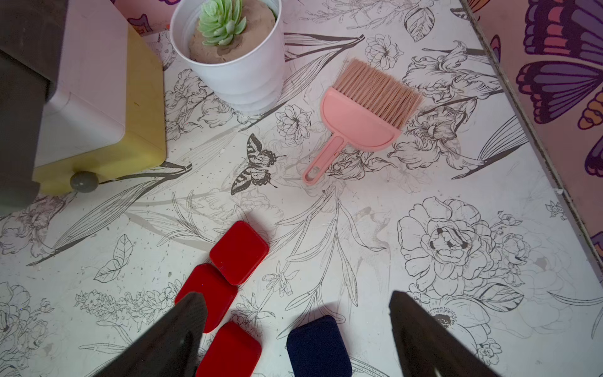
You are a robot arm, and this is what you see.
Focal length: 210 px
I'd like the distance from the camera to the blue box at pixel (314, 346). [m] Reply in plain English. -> The depth of the blue box at pixel (314, 346) is 0.223 m.
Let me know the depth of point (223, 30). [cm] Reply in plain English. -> The distance from the camera to point (223, 30) is 22.9 cm.
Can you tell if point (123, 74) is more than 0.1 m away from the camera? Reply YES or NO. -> YES
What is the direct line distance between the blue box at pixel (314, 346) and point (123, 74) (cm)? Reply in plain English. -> Between the blue box at pixel (314, 346) and point (123, 74), the distance is 38.6 cm.
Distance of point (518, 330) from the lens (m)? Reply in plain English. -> In camera coordinates, point (518, 330) has a depth of 0.226 m.
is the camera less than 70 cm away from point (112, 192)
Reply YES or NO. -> YES
